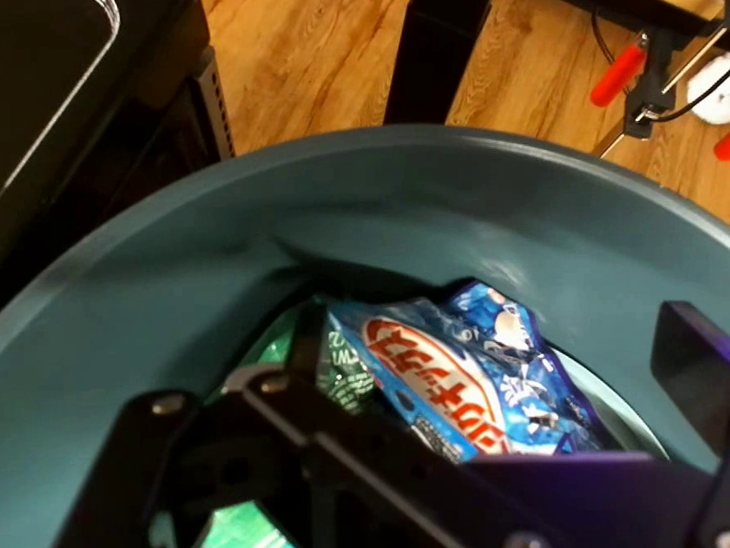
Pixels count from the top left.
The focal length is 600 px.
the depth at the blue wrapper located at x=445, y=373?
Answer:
211 mm.
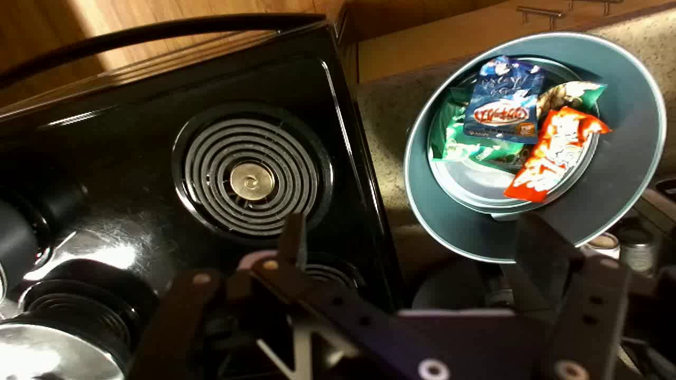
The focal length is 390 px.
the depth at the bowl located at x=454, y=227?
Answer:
553 mm.
